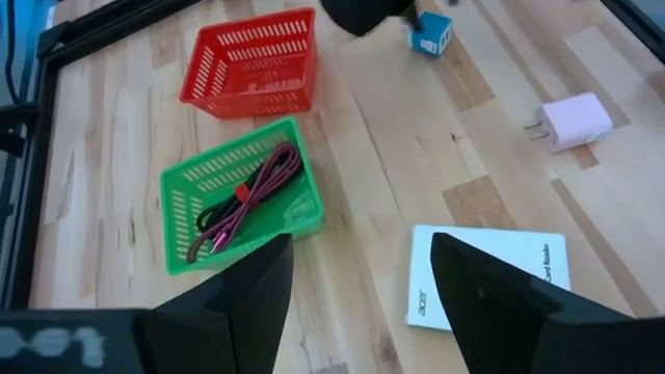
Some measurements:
Prompt: If an object sitting exactly at the photo's centre swapped places with the green basket at (185, 187), which way would that object move, right or left?
Response: left

Prompt: Would a gripper entering from the left border of the photo reach the green basket at (185, 187) sooner than one entering from the right border?
Response: yes

